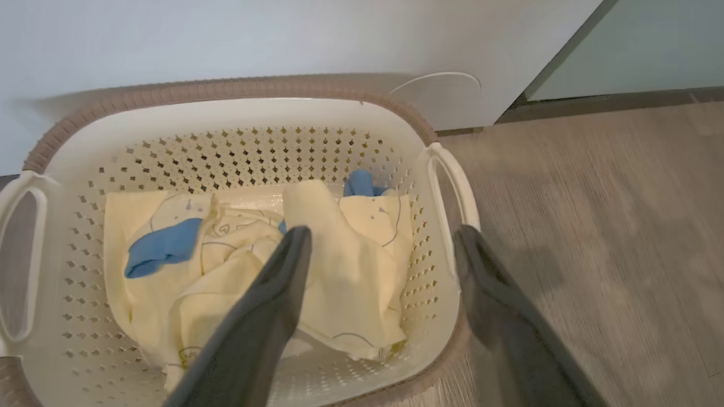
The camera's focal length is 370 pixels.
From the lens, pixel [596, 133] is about 512 millimetres away.
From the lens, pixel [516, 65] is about 328 millimetres away.
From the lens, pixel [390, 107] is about 299 millimetres away.
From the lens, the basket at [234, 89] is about 287 millimetres away.
